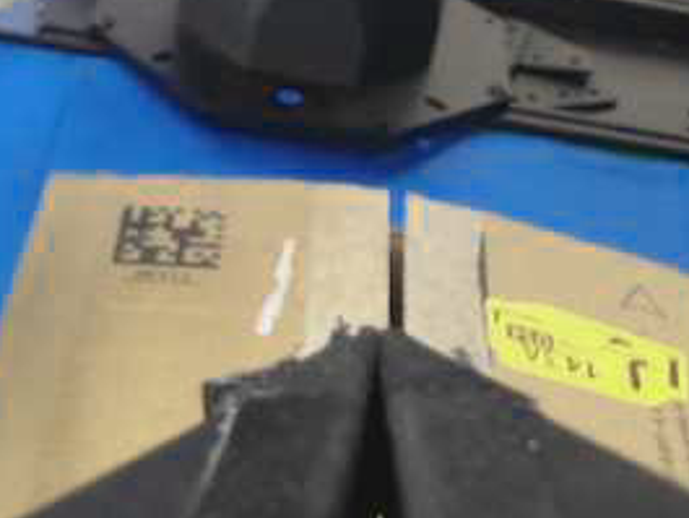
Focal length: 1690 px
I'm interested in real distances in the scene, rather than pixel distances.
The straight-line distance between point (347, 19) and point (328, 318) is 13.0 inches.
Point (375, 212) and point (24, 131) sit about 11.3 inches from each other.
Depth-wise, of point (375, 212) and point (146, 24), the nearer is point (375, 212).
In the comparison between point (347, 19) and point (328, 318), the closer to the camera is point (328, 318).
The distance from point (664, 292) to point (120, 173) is 11.4 inches.
